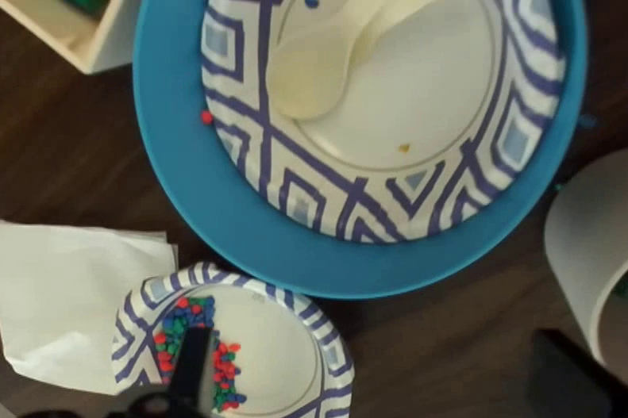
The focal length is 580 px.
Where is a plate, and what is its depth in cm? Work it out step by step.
Location: (383, 171)
Opposite edges: (215, 121), (549, 121)
Apparent size = 549 - 215 = 334 px
Real size ≈ 14.2 cm
Distance = focal length * real size / apparent size = 580 * 14.2 / 334 = 24.7 cm
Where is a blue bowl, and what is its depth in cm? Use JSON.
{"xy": [322, 266], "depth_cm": 27.1}
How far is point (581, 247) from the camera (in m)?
0.237
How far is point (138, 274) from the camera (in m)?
0.366
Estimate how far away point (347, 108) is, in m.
0.260
